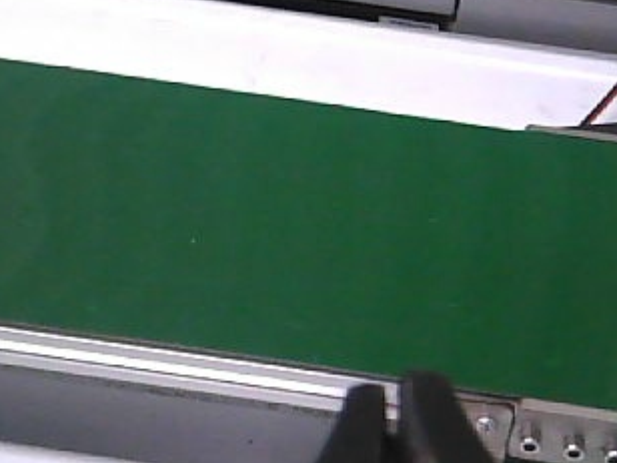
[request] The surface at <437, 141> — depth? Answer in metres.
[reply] Somewhere near 0.422 m.
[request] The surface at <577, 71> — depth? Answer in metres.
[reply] Somewhere near 0.552 m.
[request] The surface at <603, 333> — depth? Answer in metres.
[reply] Somewhere near 0.348 m.
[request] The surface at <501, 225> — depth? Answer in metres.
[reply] Somewhere near 0.388 m.
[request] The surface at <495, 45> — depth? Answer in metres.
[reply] Somewhere near 0.569 m.
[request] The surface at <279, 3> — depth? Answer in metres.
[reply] Somewhere near 0.593 m.
